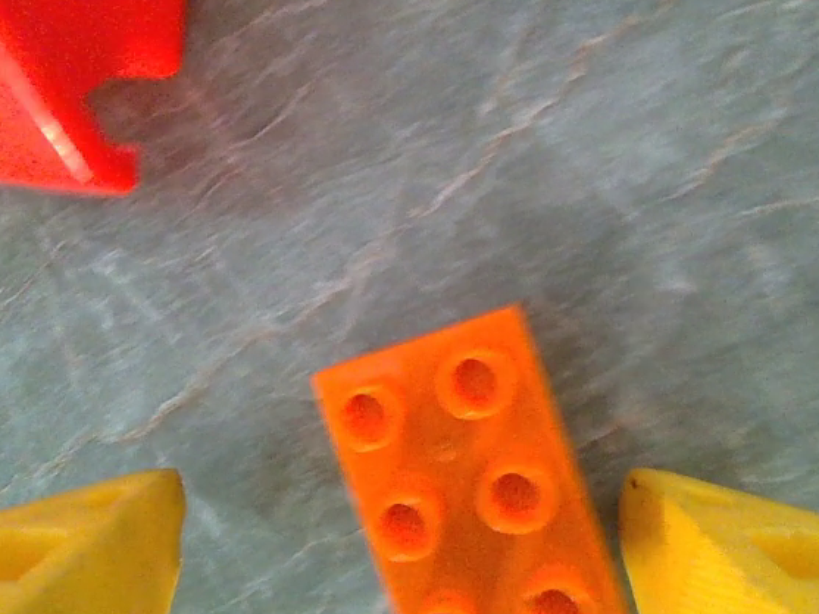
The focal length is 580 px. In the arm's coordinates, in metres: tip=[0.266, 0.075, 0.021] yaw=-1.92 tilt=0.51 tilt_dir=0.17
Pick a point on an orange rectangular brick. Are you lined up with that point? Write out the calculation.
Orange rectangular brick: at (475, 506)
Going straight down, the gripper lands at: (402, 497)
Gap right in the image ≈ 0.013 m
Gap up in the image ≈ 0.004 m
Image right, in the arm's axes = (cos(yaw), sin(yaw)) = (cos(-1.92), sin(-1.92)) = (-0.342, -0.940)
Image up, in the arm's axes = (-sin(yaw), cos(yaw)) = (0.940, -0.342)
Move = gap right * image right + gap up * image up = 0.013 * (-0.342, -0.940) + 0.004 * (0.940, -0.342) = (-0.001, -0.014) m
Target = tip + move = (0.266, 0.075) + (-0.001, -0.014) = (0.265, 0.061) m
Distance to move = sqrt((-0.001)^2 + (-0.014)^2) = 0.014 m
Lined up (within 0.02 m)? 0.014 < 0.02, so yes
